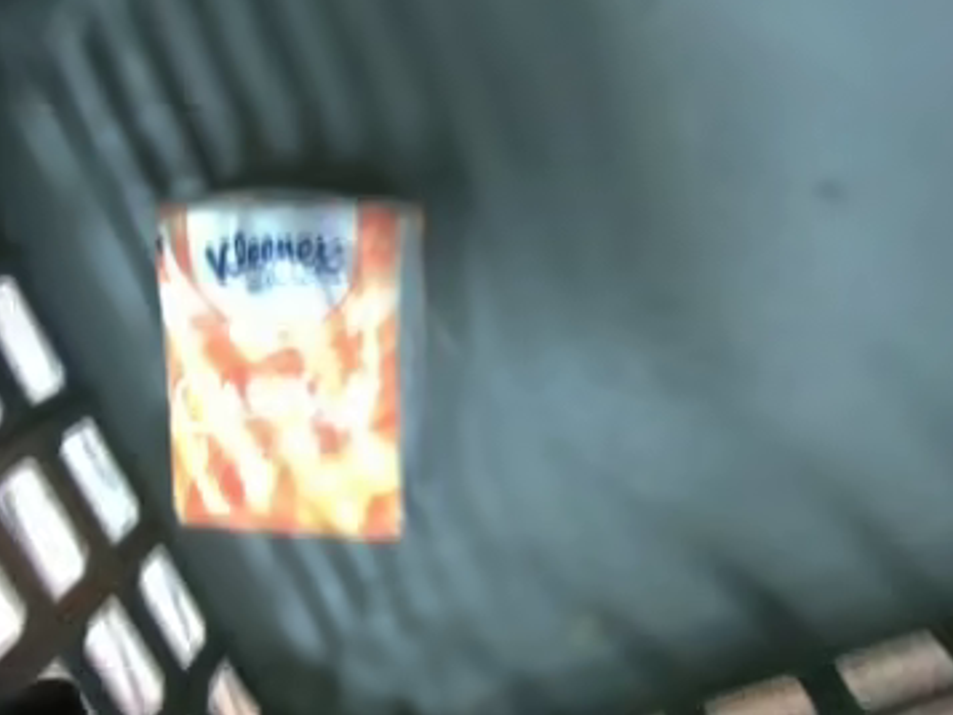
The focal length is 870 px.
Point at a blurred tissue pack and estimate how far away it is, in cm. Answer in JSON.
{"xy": [286, 366], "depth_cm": 18.8}
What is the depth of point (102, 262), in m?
0.203
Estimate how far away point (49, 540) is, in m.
0.179
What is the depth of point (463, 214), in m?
0.204
